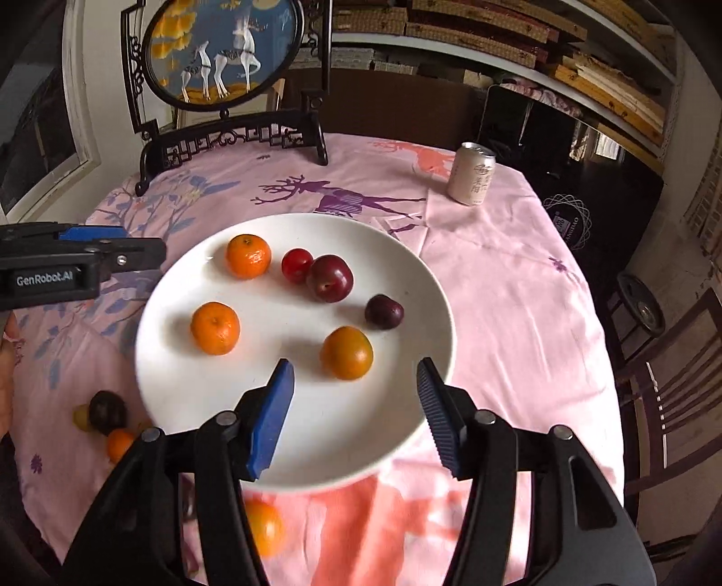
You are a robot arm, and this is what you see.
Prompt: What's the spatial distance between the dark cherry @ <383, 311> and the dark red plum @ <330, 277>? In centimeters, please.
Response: 5cm

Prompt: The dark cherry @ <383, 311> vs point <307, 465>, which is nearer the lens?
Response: point <307, 465>

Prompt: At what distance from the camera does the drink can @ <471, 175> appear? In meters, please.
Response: 0.36m

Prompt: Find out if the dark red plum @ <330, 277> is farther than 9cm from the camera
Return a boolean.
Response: true

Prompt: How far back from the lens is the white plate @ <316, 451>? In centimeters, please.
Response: 16cm

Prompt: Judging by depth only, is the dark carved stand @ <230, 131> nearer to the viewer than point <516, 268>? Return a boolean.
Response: false

